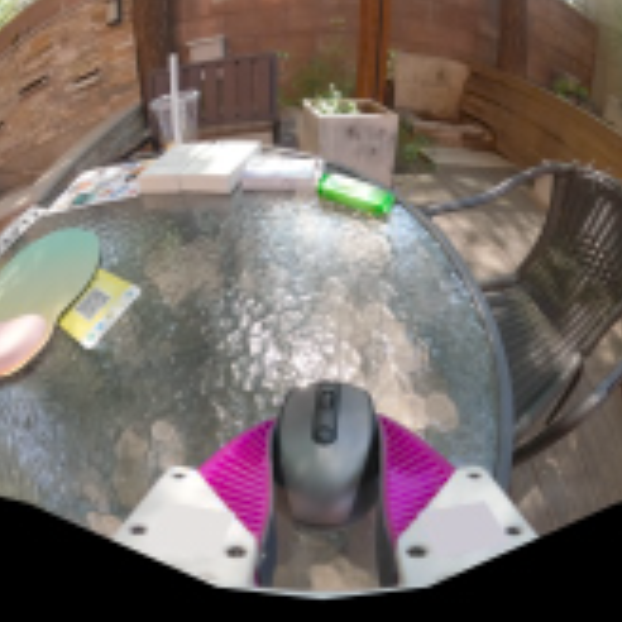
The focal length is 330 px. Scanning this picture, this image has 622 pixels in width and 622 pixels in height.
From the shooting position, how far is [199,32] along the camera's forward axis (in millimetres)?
2102

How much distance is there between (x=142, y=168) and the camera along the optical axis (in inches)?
19.20

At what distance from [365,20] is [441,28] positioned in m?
1.755

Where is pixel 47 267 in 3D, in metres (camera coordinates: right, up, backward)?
(-0.335, 0.051, -0.315)

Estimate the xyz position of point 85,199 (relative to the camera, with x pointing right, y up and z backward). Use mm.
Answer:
(-376, 180, -430)

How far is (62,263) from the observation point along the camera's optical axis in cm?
31.8

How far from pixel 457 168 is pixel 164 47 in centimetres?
277.5

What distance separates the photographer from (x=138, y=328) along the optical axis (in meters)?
0.261

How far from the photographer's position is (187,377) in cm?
23.1

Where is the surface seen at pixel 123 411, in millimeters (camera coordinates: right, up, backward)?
(-139, -75, -209)

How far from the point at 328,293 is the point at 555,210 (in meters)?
0.747

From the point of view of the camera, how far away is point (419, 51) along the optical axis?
2.493m

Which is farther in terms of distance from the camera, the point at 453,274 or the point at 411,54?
the point at 411,54

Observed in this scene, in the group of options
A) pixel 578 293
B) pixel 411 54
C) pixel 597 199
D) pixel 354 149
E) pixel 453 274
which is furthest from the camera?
pixel 411 54

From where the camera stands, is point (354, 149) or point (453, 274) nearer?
point (453, 274)

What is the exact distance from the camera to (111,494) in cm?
16.5

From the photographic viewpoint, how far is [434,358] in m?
0.243

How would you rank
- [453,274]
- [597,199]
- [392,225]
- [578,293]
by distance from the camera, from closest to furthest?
[453,274], [392,225], [597,199], [578,293]

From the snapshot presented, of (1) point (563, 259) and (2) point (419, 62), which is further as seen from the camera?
(2) point (419, 62)

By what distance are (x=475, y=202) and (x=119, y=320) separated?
0.740m

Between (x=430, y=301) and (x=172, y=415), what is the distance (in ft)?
0.756

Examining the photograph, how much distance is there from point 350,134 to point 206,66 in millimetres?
835

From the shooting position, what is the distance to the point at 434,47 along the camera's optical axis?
2.455 metres
